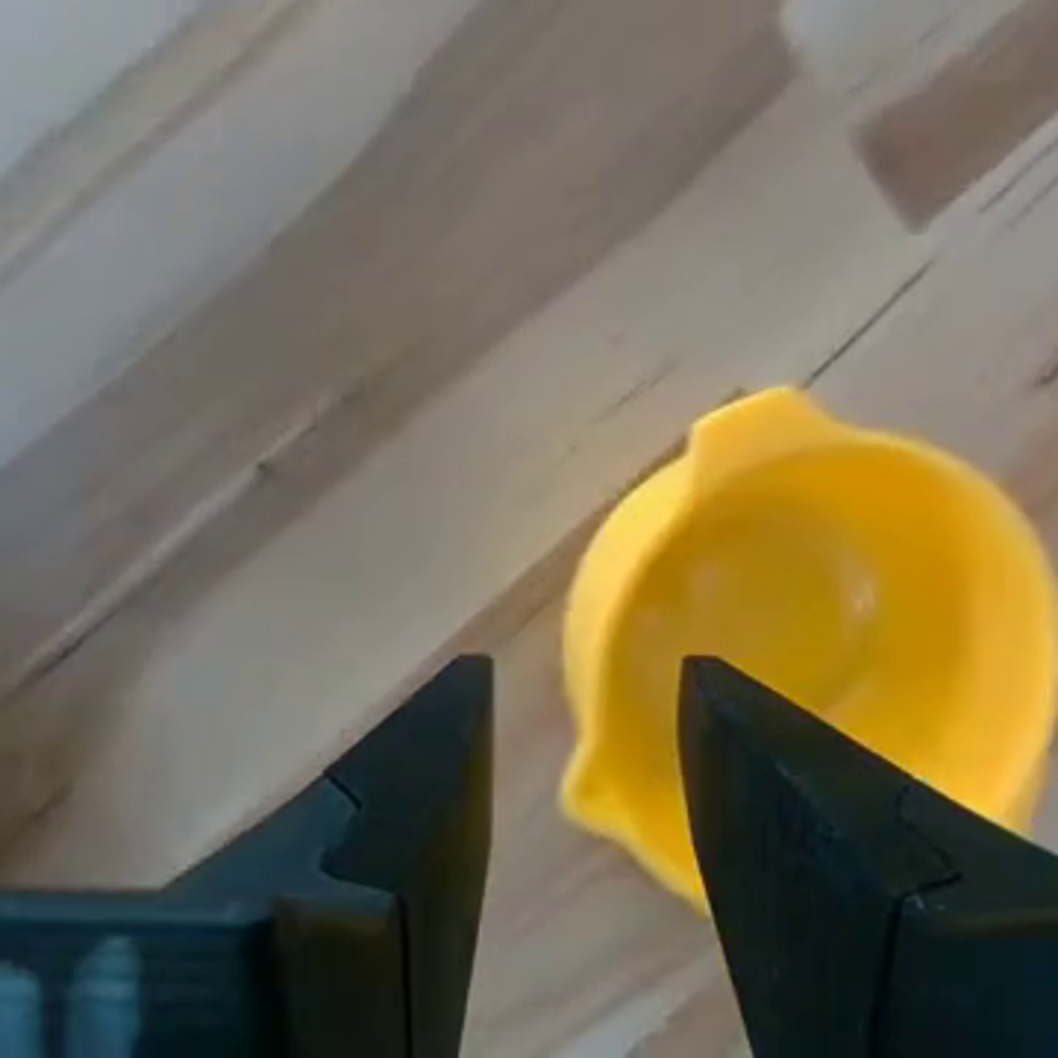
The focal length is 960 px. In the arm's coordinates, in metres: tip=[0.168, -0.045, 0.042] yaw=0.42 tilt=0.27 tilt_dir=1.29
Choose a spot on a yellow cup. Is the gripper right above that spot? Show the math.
Yellow cup: pixel (830, 648)
Spot straight below the gripper: (513, 600)
Gap right in the picture ≈ 0.056 m
Gap up in the picture ≈ -0.010 m
Picture right, in the arm's axes = (cos(yaw), sin(yaw)) = (cos(0.42), sin(0.42)) = (0.913, 0.408)
Picture up, in the arm's axes = (-sin(yaw), cos(yaw)) = (-0.408, 0.913)
Move = gap right · picture right + gap up · picture up = 0.056 · (0.913, 0.408) + (-0.010) · (-0.408, 0.913) = (0.055, 0.014) m
Target = tip + move = (0.168, -0.045) + (0.055, 0.014) = (0.223, -0.031) m
Distance to move = √(0.055² + 0.014²) = 0.057 m
Lined up (within 0.02 m)? 0.057 ≥ 0.02, so no
